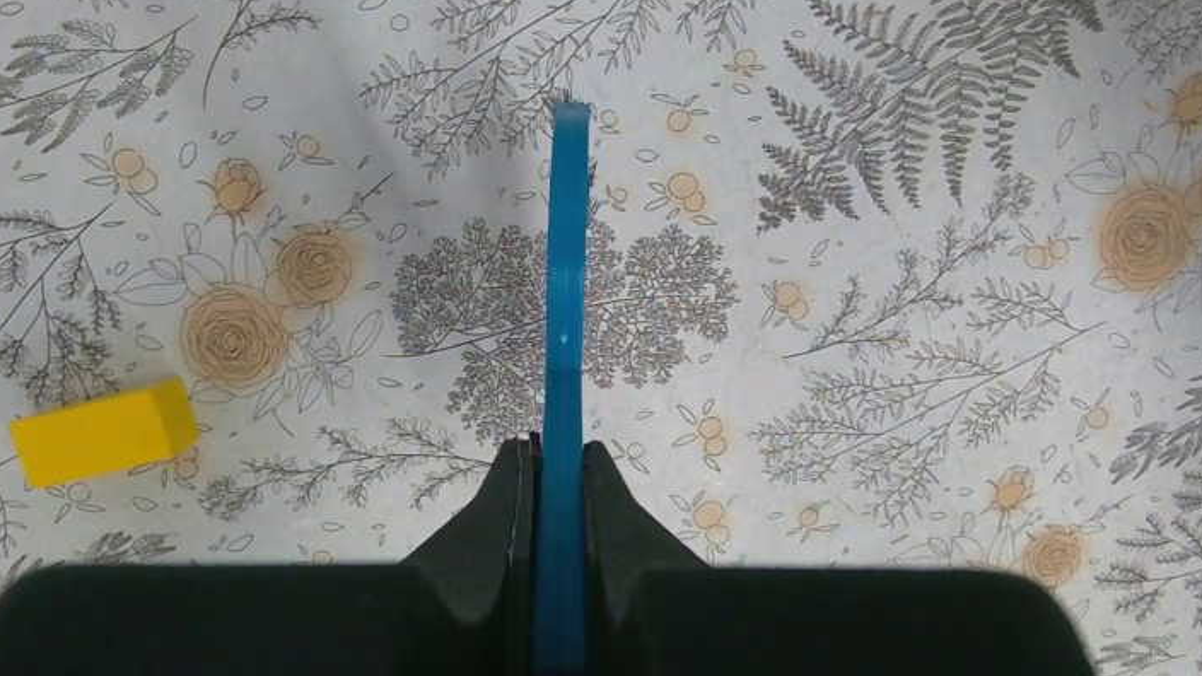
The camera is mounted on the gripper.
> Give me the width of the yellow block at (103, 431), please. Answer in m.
0.027m.
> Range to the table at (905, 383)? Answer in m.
0.301m.
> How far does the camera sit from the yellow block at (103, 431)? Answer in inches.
9.9in.
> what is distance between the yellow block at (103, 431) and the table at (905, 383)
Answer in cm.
30.3cm.
